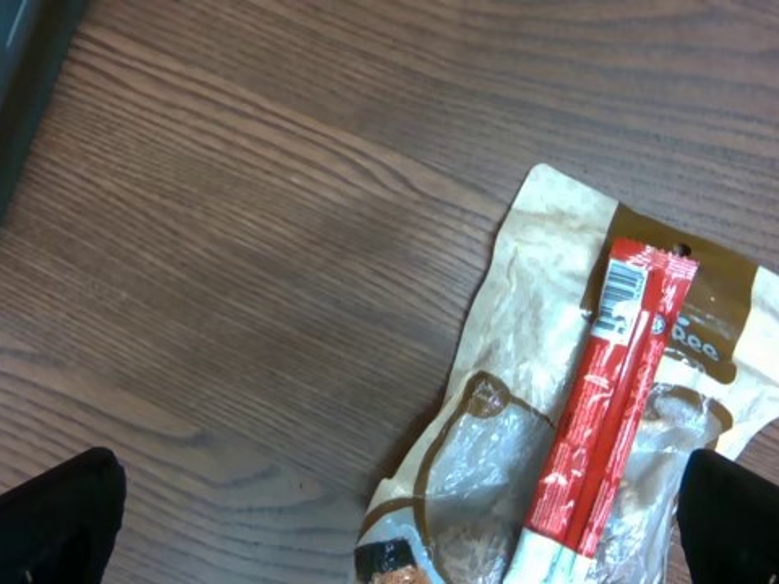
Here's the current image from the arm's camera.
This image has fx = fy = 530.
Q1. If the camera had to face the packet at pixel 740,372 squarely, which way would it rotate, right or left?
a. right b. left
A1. a

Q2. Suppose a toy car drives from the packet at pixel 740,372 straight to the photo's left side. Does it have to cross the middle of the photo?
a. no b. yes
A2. b

